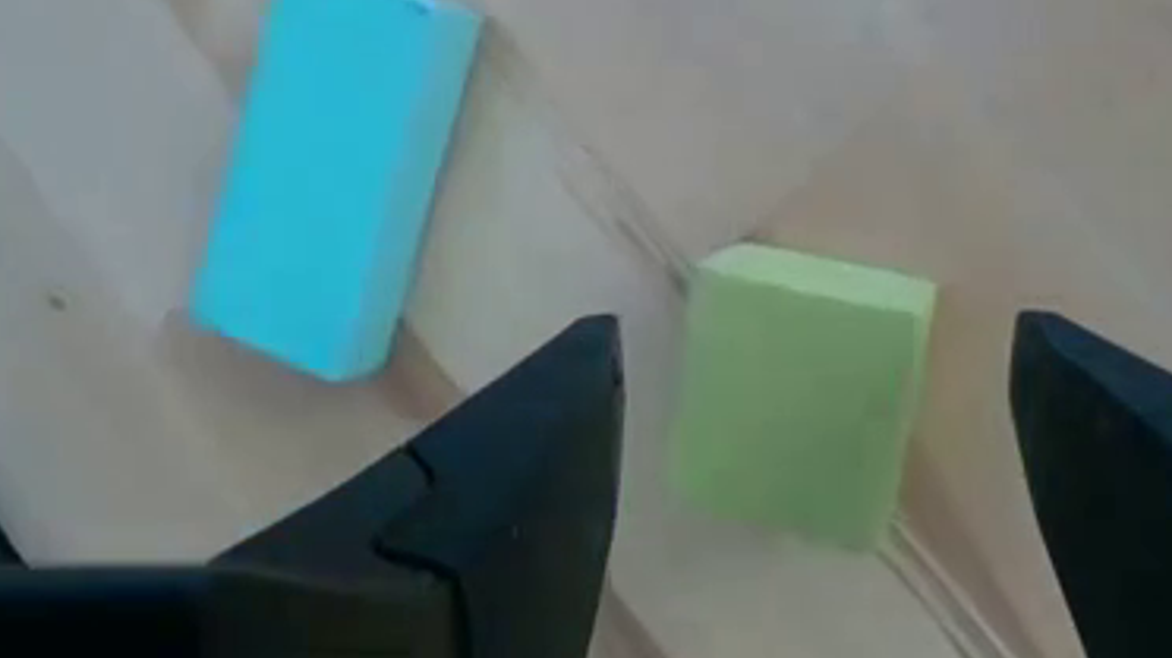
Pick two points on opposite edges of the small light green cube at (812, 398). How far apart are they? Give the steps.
True size ≈ 2.9 cm
Endpoints: (682, 372), (911, 418)
Size in pixels = √((911 − 682)² + (418 − 372)²) = 234 px
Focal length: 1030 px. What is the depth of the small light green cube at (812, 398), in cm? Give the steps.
Distance from the camera = focal length × true size ÷ size in pixels = 1030 × 2.9 ÷ 234 = 12.8 cm
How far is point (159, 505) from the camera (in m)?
0.18
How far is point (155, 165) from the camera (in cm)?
18.0
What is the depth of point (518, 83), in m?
0.16
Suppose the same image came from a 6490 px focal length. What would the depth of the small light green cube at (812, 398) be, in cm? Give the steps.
Distance from the camera = focal length × true size ÷ size in pixels = 6490 × 2.9 ÷ 234 = 80.4 cm
